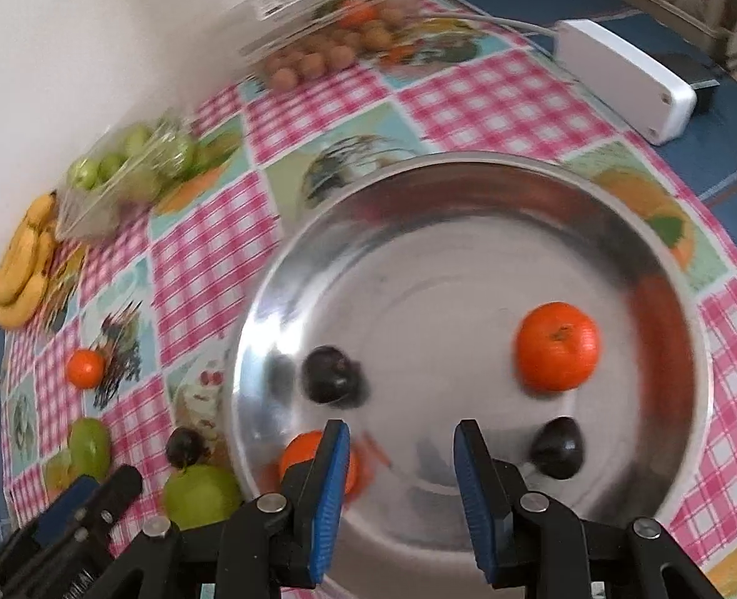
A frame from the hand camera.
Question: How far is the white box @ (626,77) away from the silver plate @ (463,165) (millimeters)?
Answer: ~146 mm

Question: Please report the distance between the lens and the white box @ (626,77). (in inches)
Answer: Estimated at 7.3 in.

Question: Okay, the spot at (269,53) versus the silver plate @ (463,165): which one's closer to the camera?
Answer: The silver plate @ (463,165), by the look of it.

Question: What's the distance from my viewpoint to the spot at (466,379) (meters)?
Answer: Its depth is about 0.182 m.

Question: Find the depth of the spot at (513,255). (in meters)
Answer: That's 0.196 m.

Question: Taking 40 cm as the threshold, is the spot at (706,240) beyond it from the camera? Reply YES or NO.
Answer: NO.

